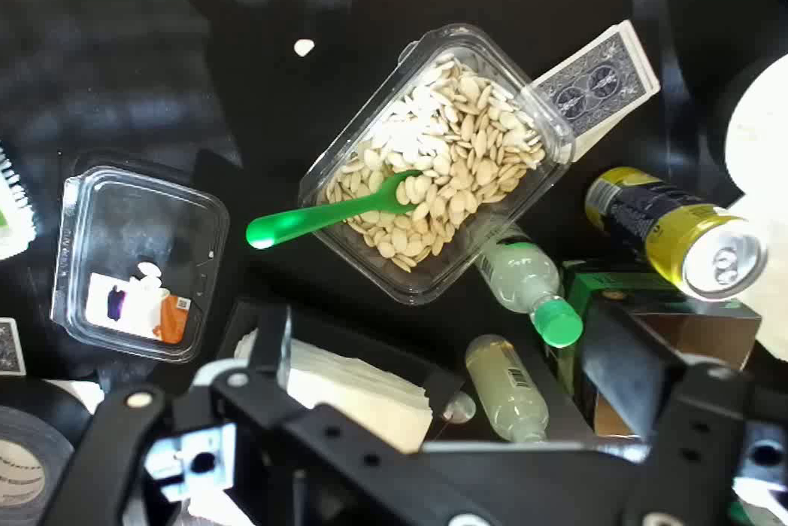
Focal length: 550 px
Input: Is the can at pixel (699,244) small enough across to fit a 4 cm opening? Reply YES or NO.
Output: NO
Input: How long would the can at pixel (699,244) be if I held it up to a ruler? I need it in cm.
Output: 14.2
